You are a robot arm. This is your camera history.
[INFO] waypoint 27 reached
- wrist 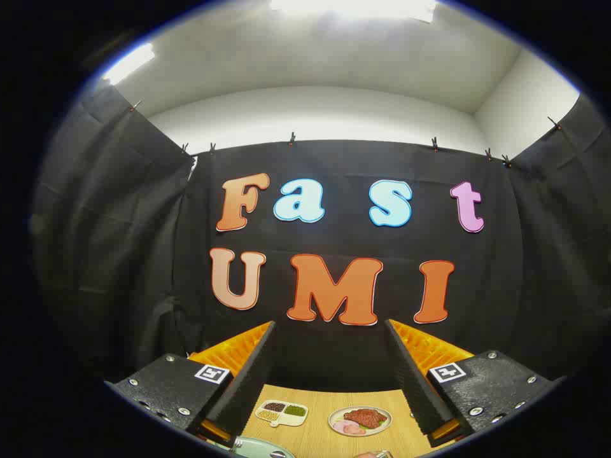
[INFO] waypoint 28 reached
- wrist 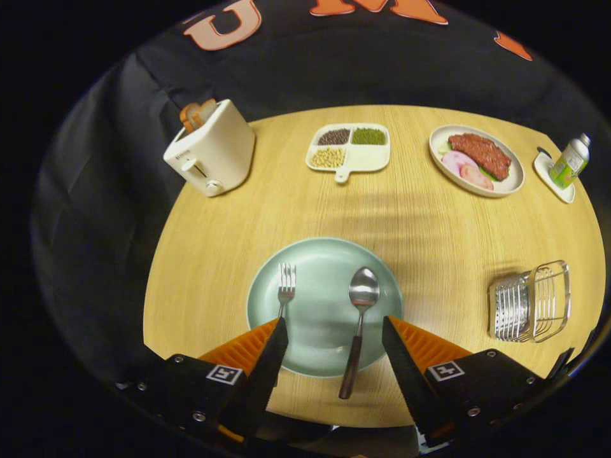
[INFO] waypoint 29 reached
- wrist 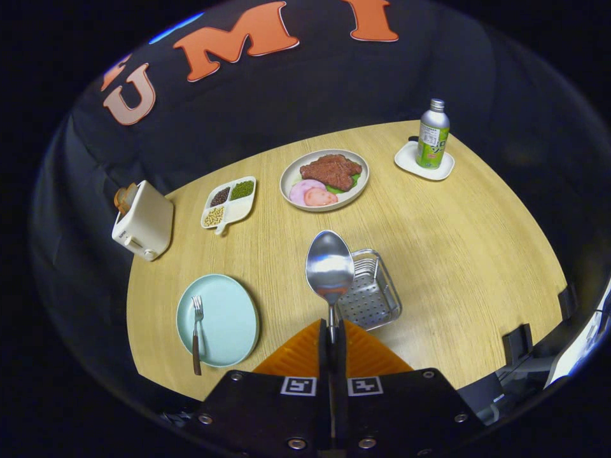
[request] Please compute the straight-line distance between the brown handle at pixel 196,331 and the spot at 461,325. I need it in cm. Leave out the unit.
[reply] 47.8
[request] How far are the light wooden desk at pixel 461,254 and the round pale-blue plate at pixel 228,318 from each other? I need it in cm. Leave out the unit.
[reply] 44.1
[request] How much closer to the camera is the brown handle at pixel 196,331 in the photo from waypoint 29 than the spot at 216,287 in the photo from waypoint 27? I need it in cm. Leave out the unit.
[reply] 56.2
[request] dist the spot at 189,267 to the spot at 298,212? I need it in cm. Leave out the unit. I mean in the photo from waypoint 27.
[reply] 63.7
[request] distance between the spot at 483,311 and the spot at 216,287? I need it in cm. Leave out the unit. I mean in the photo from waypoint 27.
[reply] 124.3
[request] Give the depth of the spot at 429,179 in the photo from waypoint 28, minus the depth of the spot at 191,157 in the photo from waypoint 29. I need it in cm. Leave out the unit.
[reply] -42.6
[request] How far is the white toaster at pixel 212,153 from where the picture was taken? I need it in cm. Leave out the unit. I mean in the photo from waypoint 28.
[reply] 34.6
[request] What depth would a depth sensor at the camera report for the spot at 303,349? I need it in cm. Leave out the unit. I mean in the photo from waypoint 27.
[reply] 73.9
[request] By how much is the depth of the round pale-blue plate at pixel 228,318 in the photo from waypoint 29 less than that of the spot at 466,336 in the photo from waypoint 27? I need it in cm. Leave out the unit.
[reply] 24.8
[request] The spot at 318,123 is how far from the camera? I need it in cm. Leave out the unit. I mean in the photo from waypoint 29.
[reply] 65.0
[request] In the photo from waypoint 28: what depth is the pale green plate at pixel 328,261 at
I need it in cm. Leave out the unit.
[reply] 28.8
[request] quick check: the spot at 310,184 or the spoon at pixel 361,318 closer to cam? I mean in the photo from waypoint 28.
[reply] spoon at pixel 361,318
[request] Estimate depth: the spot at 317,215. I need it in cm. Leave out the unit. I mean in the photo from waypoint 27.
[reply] 86.1
